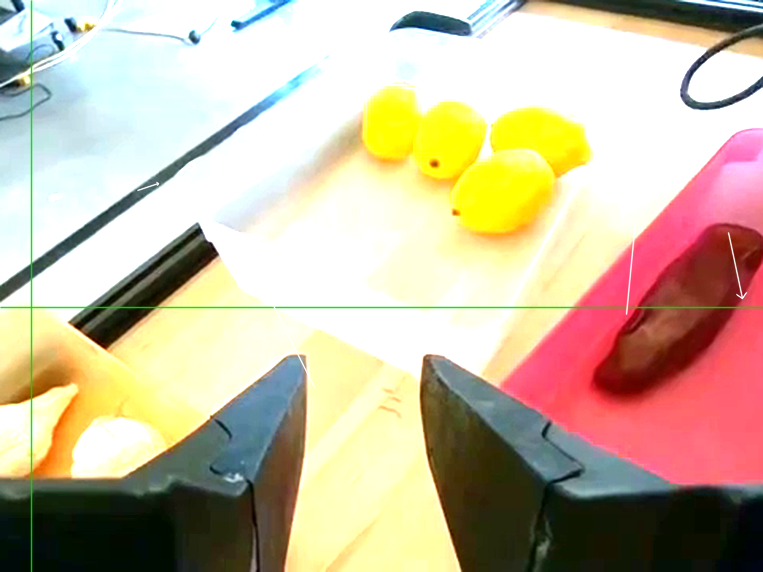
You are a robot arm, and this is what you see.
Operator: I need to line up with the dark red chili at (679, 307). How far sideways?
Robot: right 17.1 centimeters
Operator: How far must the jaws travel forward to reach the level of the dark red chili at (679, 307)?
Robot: approximately 14.3 centimeters
